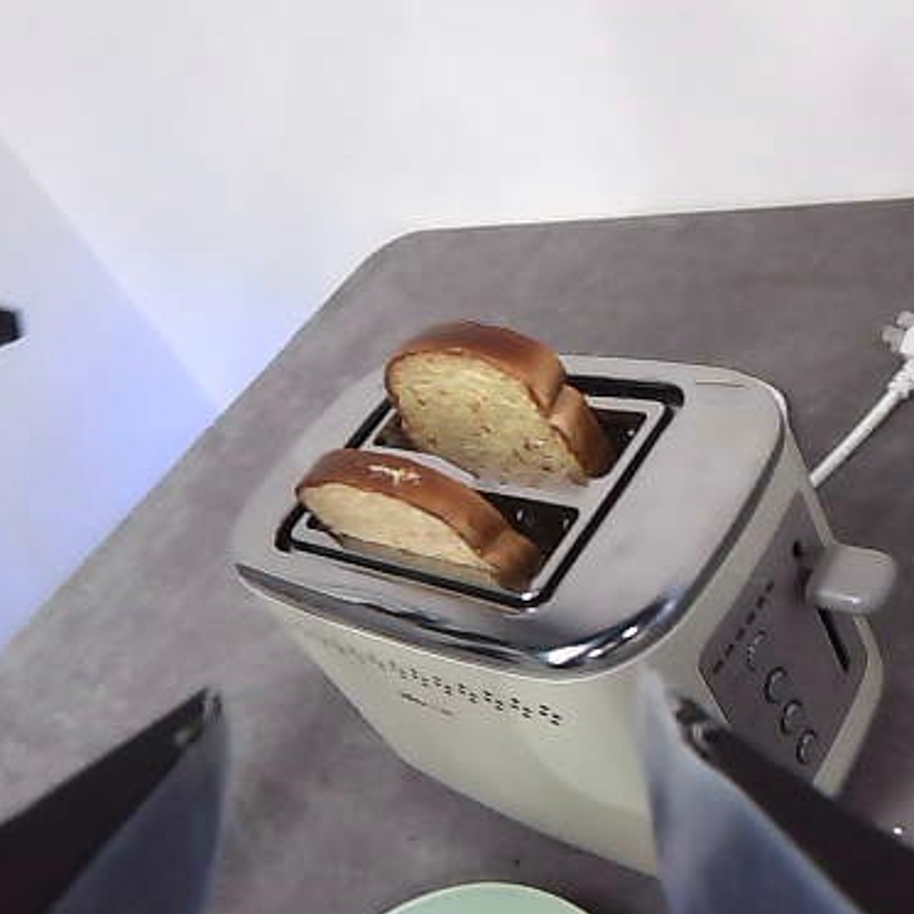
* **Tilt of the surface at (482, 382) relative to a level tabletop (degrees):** 81
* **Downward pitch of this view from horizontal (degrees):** 33
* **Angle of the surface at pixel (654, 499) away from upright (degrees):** 87
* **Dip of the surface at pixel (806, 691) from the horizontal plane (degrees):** 89
